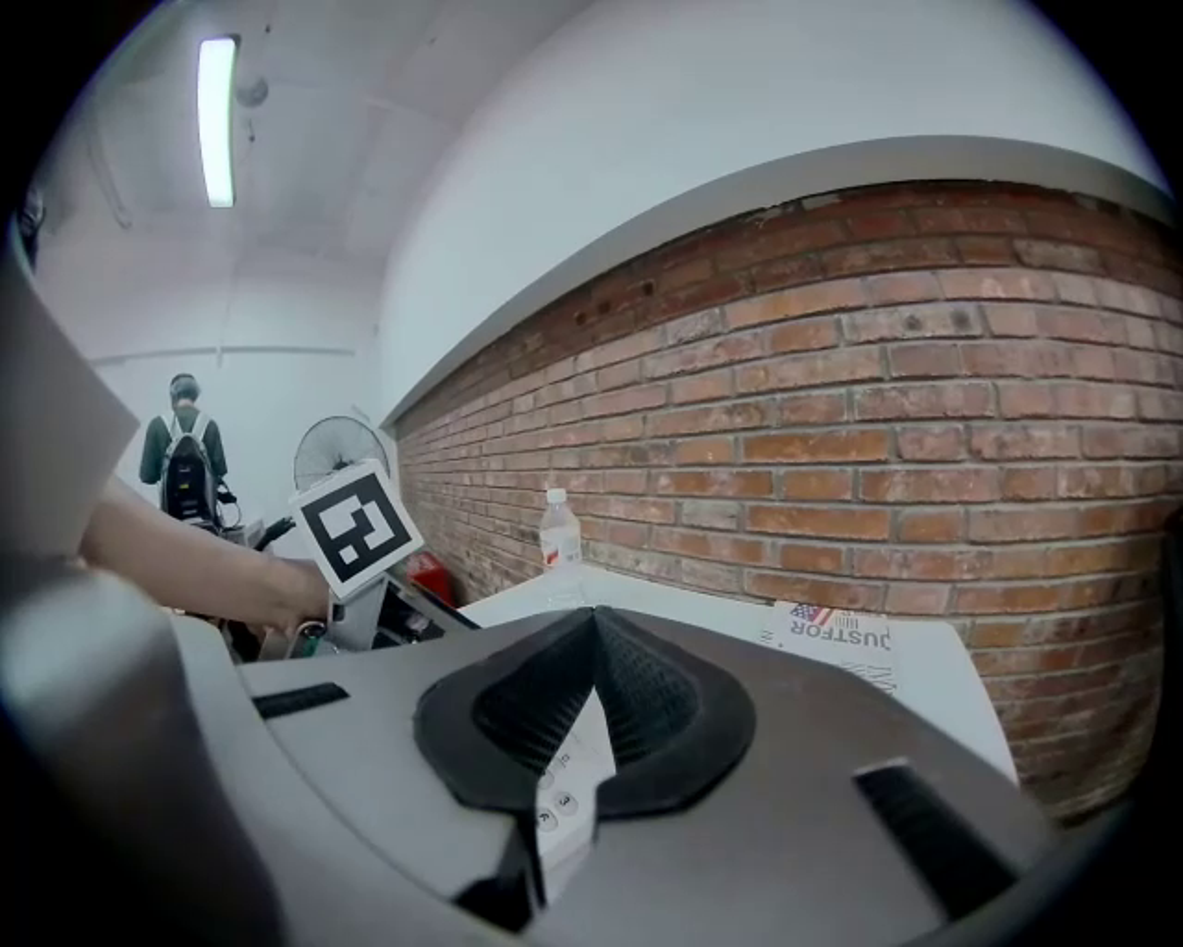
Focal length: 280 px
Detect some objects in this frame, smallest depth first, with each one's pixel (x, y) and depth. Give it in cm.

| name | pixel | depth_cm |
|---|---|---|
| clear plastic bottle | [561, 546] | 44.2 |
| red plastic object | [426, 570] | 121.1 |

